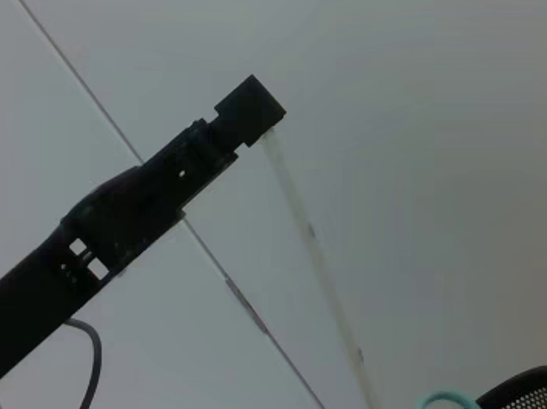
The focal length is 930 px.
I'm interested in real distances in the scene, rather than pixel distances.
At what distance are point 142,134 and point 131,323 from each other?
166mm

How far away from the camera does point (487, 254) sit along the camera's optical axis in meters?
0.537

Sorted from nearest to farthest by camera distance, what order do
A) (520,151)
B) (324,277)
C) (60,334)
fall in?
(520,151) < (324,277) < (60,334)

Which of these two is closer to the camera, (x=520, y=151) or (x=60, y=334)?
(x=520, y=151)

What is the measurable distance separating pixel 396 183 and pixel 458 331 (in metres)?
0.101

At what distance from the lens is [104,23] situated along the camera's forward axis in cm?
62.9

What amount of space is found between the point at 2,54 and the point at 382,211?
31.7 cm

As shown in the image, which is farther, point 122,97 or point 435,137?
point 122,97

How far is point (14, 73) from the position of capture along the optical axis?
69.9 centimetres

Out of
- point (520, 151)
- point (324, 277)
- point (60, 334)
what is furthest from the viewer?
point (60, 334)

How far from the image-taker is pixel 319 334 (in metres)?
0.636

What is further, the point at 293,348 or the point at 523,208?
the point at 293,348

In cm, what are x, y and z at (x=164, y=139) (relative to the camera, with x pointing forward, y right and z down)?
(64.2, -7.4, -4.5)

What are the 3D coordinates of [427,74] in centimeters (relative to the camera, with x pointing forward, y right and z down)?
(51.1, 8.6, -7.2)

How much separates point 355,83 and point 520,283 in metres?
0.150

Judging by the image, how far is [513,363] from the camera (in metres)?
0.559

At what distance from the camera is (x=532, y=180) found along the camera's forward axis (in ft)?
1.648

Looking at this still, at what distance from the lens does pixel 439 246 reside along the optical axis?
553 mm

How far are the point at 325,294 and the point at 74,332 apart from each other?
0.857ft

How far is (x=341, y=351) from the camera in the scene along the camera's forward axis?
632mm

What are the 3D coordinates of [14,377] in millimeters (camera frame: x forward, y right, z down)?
(860, -226, 151)

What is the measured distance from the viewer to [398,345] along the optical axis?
23.71 inches

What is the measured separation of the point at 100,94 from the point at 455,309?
28.5cm
